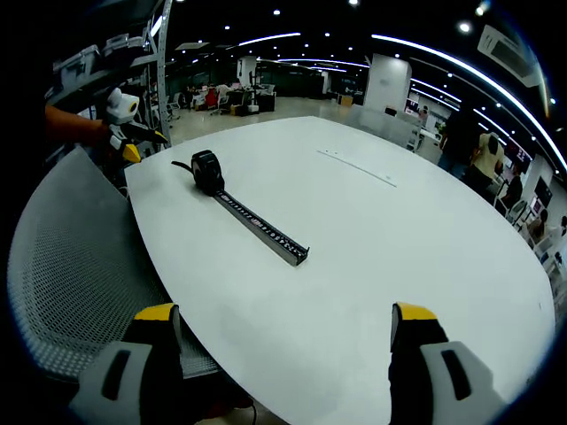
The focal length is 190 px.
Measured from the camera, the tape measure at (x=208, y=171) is 34.6 cm away.
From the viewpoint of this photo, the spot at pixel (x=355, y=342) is 18.5 cm away.
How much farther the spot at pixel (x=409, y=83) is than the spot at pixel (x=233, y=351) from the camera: 365.0 cm.
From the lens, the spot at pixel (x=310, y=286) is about 24.4 cm away.
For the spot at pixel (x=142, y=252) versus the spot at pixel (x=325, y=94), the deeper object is the spot at pixel (x=325, y=94).
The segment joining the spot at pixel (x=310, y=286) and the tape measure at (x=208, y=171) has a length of 28.6 cm.
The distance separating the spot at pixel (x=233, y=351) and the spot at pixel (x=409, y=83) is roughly 702.6 cm.
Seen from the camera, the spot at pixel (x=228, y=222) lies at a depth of 32.4 cm.
